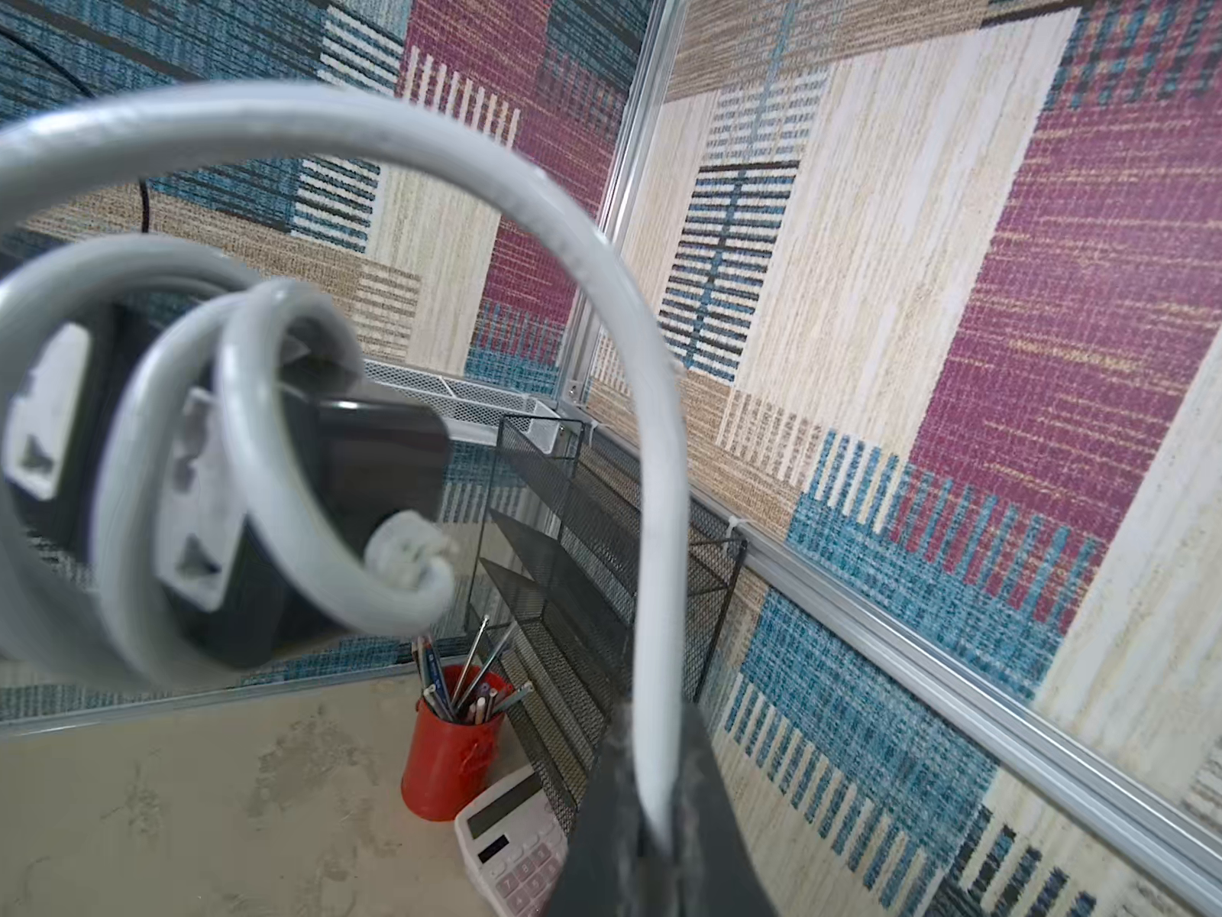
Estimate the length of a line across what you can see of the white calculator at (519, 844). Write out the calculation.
Physical size ≈ 9.7 cm
Opposite edges: (467, 869), (559, 827)
Size in pixels = √((559 − 467)² + (869 − 827)²) = 101 px
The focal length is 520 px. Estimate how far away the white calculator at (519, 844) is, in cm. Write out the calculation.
Distance from the camera = focal length × physical size / size in pixels = 520 × 9.7 / 101 = 49.9 cm
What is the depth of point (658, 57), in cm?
69.2
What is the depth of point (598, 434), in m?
0.697
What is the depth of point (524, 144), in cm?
65.4
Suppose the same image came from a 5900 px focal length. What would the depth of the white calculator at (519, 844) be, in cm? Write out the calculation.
Distance from the camera = focal length × physical size / size in pixels = 5900 × 9.7 / 101 = 566.6 cm
